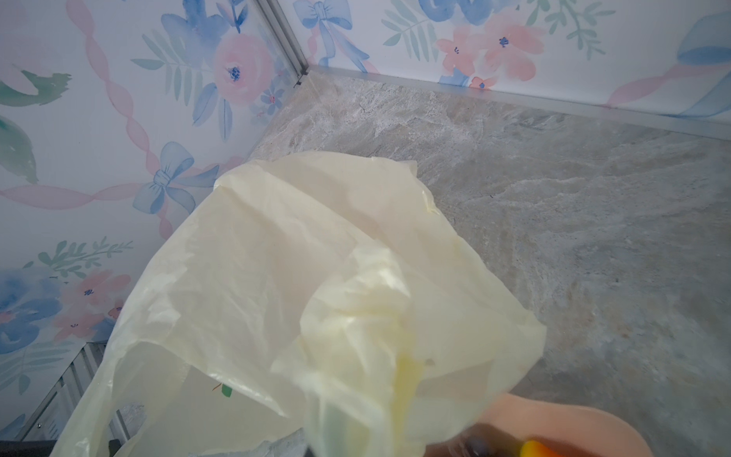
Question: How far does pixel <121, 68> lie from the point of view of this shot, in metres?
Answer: 0.390

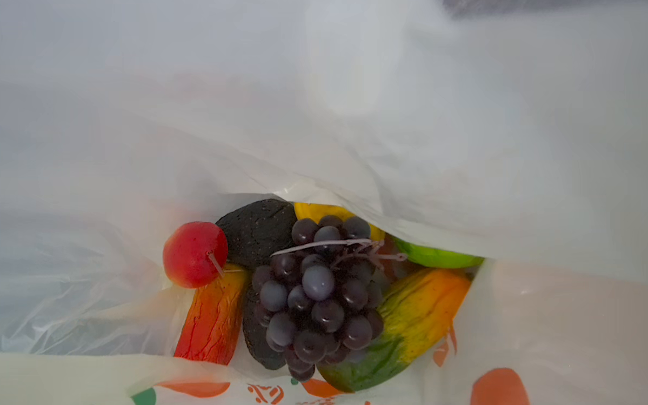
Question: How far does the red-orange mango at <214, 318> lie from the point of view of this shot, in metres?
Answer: 0.282

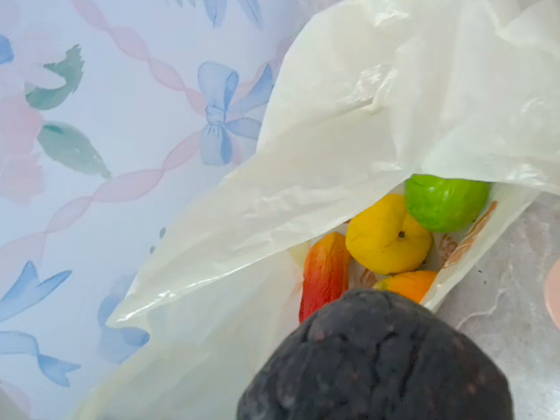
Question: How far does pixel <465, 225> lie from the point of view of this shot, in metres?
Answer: 0.328

